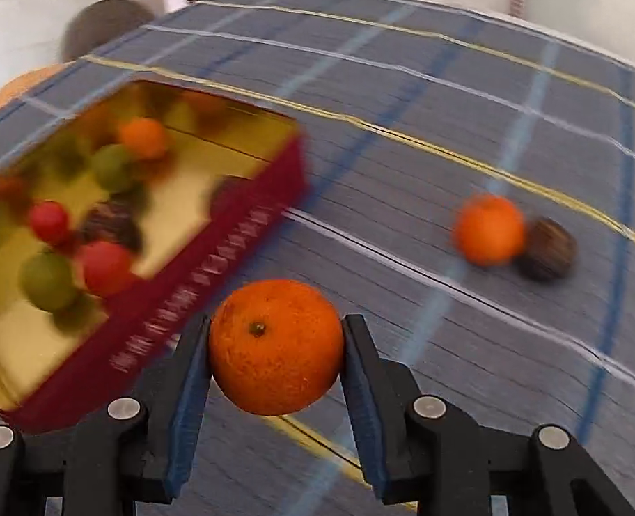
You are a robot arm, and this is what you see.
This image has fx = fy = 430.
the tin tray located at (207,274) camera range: 22cm
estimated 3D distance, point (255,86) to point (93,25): 142cm
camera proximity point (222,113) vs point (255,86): Point (222,113)
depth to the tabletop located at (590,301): 21cm
